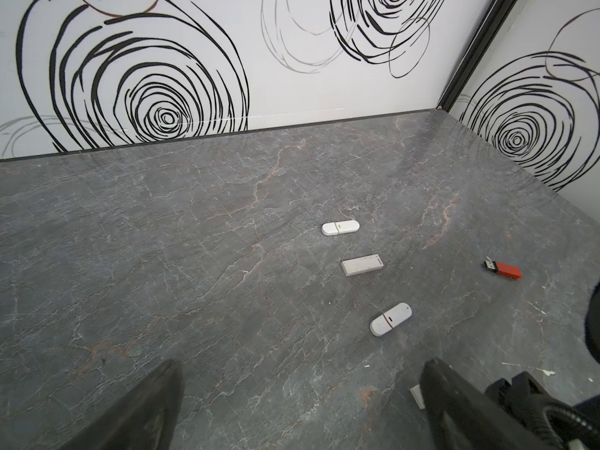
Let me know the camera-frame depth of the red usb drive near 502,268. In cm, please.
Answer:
Approximately 37.3 centimeters.
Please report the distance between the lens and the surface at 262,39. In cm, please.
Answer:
Approximately 43.7 centimeters.
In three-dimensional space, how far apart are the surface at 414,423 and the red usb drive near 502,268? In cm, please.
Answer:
Approximately 26.1 centimeters.
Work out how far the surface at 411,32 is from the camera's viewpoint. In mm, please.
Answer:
Approximately 576 millimeters.
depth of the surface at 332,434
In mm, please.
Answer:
Approximately 223 millimeters.
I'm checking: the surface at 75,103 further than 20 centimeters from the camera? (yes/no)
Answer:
Yes.
